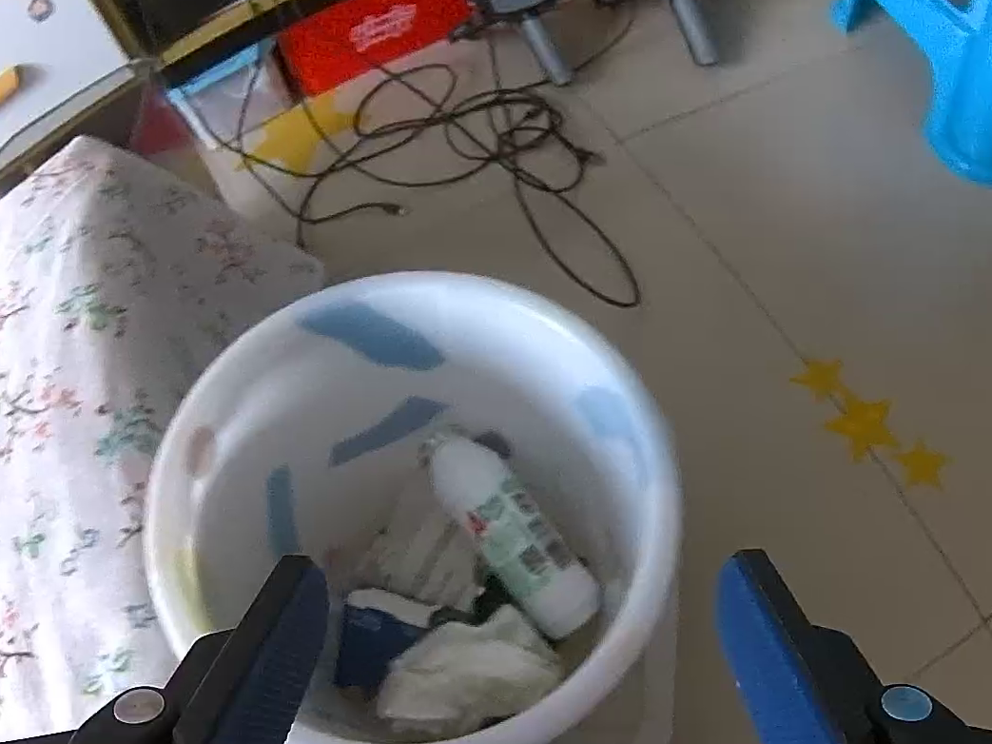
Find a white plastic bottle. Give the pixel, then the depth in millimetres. (513,540), 304 millimetres
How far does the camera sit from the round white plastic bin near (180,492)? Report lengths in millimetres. 223
